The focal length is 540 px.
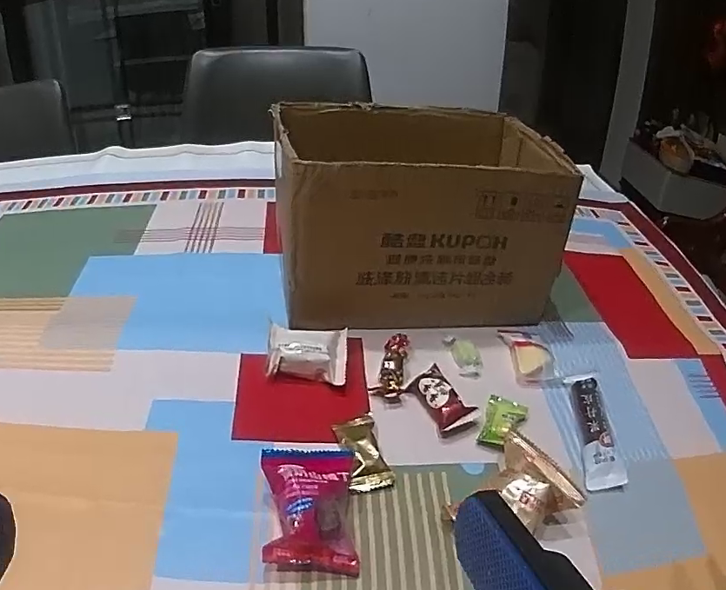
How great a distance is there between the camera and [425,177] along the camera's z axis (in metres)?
0.364

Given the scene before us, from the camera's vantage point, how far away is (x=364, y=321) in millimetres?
434

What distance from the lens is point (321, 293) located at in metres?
0.409

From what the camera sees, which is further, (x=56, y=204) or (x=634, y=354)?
(x=56, y=204)

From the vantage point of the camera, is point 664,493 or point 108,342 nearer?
point 664,493

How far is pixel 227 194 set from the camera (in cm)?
63.8

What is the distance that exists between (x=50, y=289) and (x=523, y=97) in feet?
11.873

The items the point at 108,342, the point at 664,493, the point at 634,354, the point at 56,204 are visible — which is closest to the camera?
the point at 664,493

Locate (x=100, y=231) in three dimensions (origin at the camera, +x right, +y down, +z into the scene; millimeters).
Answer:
(-291, -76, 547)

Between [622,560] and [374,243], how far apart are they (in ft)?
0.919

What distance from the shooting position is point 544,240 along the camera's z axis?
41.4 cm

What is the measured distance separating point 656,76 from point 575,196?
2.461 m

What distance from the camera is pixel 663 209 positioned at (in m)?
2.188

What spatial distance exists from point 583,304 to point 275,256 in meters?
0.315

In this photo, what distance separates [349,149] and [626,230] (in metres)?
0.425

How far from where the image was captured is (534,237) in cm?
41.1

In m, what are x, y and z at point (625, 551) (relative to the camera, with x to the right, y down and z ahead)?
(0.182, 0.157, 0.293)

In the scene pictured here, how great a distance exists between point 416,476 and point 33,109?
894 millimetres

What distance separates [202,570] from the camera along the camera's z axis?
25.6 cm

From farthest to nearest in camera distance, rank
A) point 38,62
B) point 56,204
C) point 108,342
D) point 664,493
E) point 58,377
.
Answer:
point 38,62, point 56,204, point 108,342, point 58,377, point 664,493

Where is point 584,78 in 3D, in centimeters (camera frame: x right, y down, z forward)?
(140.9, -130.4, 288.6)

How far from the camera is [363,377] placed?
397 mm

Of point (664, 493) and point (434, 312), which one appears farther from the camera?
point (434, 312)
